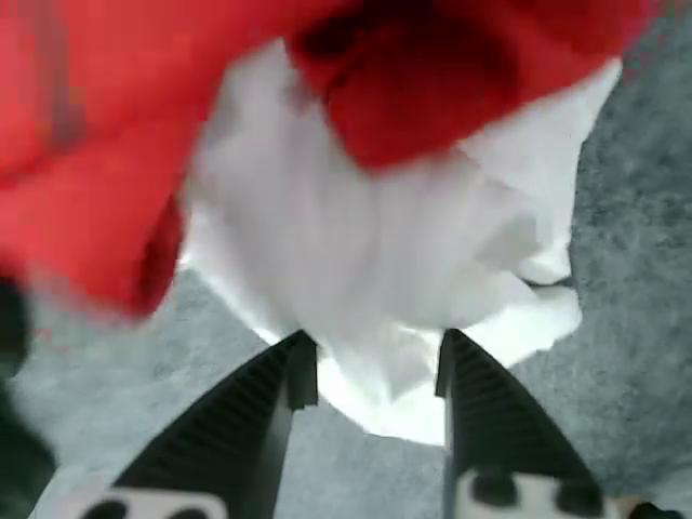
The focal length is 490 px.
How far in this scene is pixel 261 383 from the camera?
107mm

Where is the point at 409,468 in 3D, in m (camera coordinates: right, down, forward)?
(0.027, 0.089, 0.209)

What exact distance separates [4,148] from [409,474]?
7.89 inches

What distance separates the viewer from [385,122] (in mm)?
64

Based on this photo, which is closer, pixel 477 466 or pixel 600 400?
pixel 477 466

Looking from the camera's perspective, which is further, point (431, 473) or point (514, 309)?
point (431, 473)

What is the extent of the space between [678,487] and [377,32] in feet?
0.82

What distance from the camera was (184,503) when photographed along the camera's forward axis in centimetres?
7.3

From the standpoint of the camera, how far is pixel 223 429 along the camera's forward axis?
9.3 centimetres

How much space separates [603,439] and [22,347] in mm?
232

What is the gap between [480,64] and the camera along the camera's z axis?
0.06 metres

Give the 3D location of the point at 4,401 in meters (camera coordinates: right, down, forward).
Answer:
(-0.133, 0.055, 0.191)

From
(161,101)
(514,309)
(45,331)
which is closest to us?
(161,101)

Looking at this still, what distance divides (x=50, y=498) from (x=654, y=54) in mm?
286

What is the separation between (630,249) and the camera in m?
0.17

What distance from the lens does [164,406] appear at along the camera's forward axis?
0.638ft

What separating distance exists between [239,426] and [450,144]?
0.214 ft

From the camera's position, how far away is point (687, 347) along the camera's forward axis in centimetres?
19.0

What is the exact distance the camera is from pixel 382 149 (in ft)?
0.22

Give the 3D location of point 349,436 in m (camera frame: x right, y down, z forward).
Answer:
(0.002, 0.072, 0.202)

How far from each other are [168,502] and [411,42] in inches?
2.88

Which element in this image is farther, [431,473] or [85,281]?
[431,473]

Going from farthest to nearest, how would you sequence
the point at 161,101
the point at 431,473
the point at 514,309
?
1. the point at 431,473
2. the point at 514,309
3. the point at 161,101
